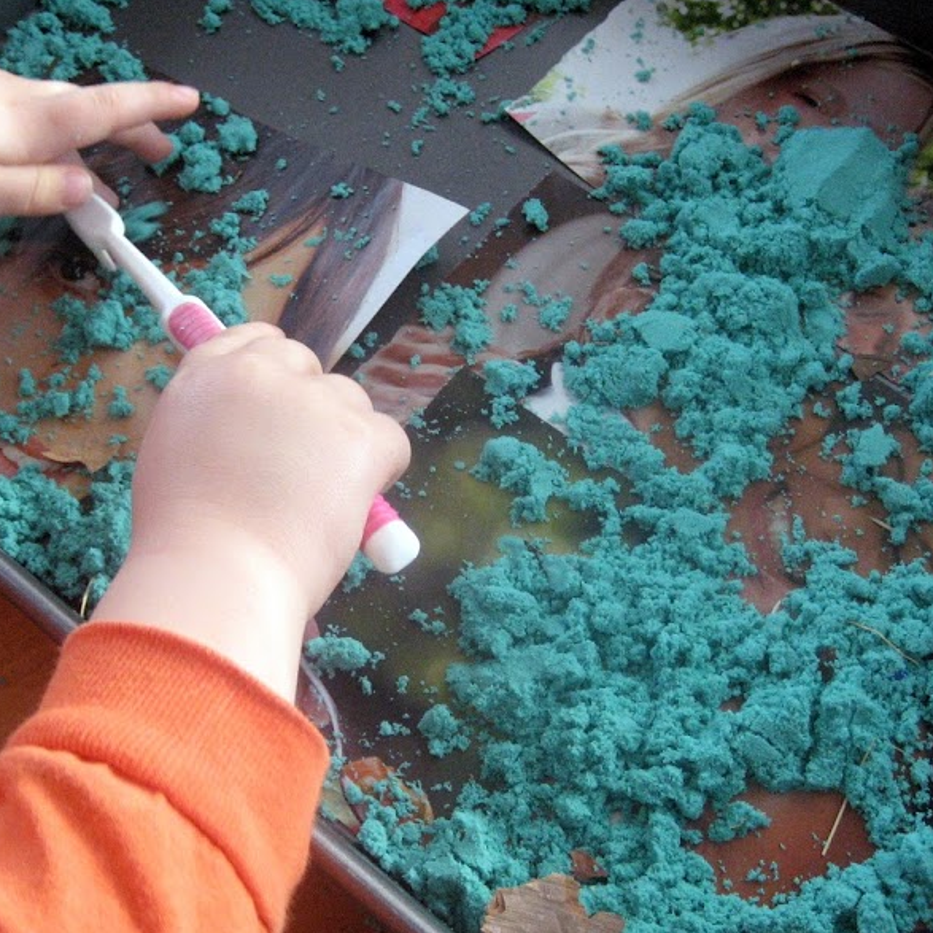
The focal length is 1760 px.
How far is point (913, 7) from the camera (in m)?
0.581
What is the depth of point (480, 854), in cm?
48.5
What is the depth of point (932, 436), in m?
0.534
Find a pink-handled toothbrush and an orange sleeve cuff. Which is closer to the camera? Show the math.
Pink-handled toothbrush: pixel (202, 328), depth ≈ 52.1 cm
Orange sleeve cuff: pixel (193, 746), depth ≈ 40.4 cm
Depths: 40.4 < 52.1
Closer to the camera: orange sleeve cuff
